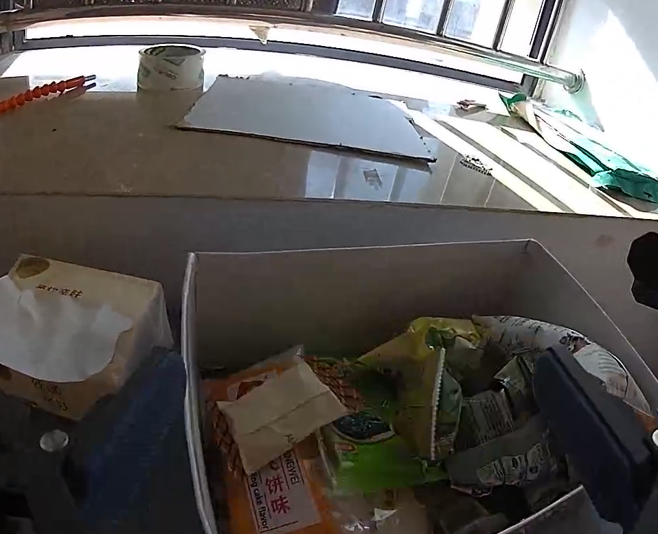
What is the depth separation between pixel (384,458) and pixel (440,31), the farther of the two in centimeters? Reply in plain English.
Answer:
Pixel (440,31) sits deeper in the scene than pixel (384,458), by 43.2 cm.
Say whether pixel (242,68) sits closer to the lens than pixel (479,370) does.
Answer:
No.
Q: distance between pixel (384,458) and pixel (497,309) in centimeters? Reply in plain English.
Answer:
Measured point to point, pixel (384,458) and pixel (497,309) are 19.8 cm apart.
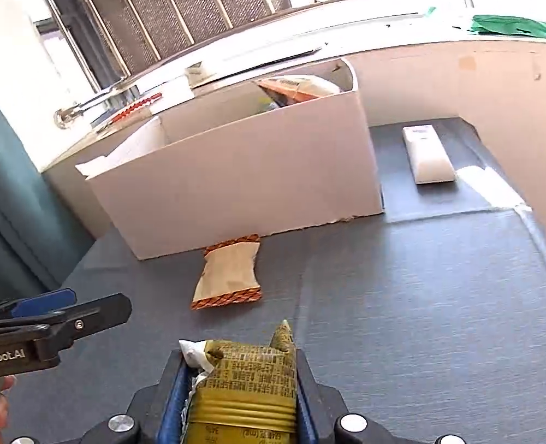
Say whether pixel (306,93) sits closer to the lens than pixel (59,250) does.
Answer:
Yes.
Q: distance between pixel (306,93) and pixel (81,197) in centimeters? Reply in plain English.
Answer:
Measured point to point, pixel (306,93) and pixel (81,197) are 64.6 cm apart.
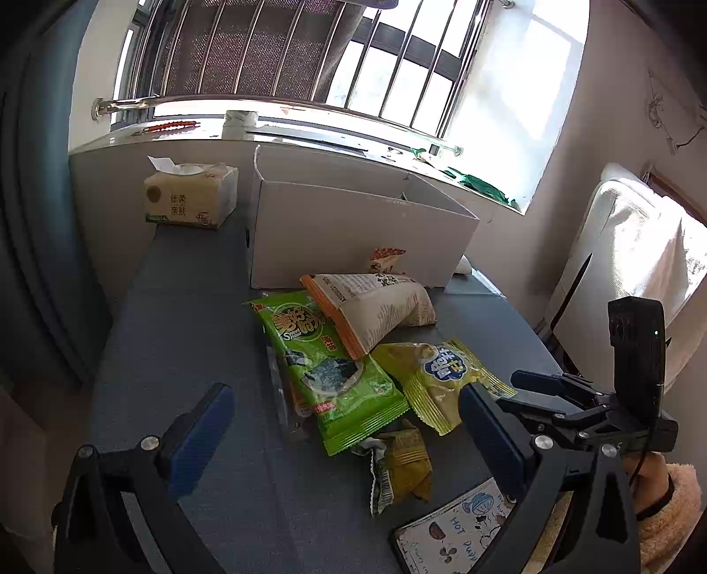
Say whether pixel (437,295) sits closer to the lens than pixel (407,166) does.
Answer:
Yes.
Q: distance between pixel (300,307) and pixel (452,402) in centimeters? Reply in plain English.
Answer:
Measured point to point, pixel (300,307) and pixel (452,402) are 14.7 cm apart.
